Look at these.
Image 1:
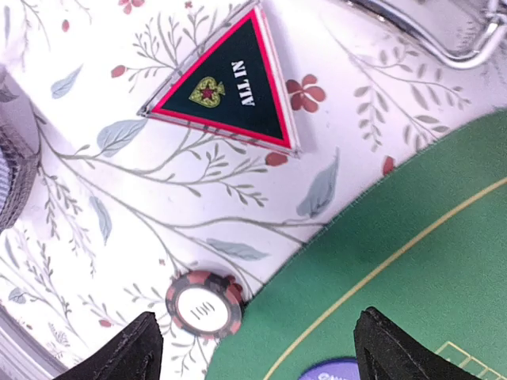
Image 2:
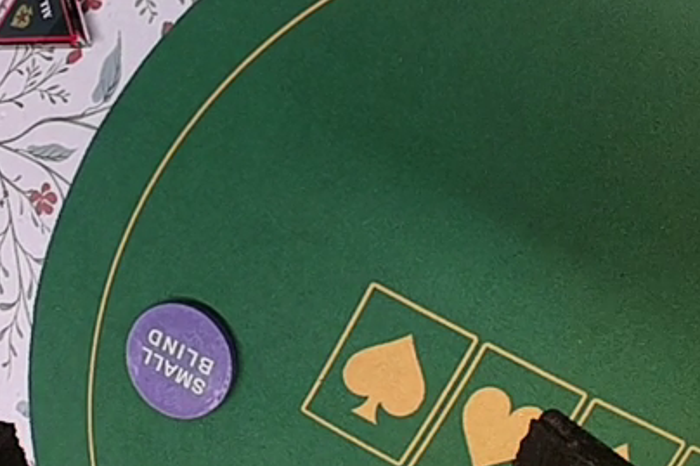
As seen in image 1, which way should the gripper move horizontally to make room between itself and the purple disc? Left.
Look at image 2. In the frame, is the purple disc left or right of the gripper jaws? Left.
